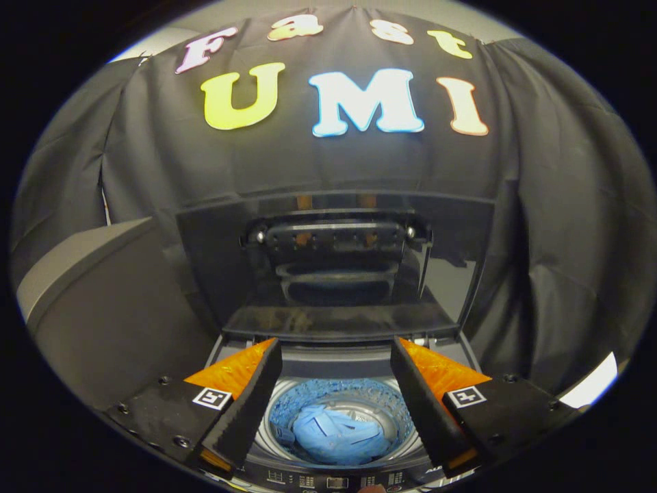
### From this vantage point, how far off is point (442, 100)?
52.9 cm.

### Where in the image do you see the dark glossy hinged lid, and how far from the camera (in cm)?
(334, 274), 23.5 cm

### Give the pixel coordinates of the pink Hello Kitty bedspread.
Pink Hello Kitty bedspread not found.

### What's the camera's distance to point (384, 148)?
62.8 cm.

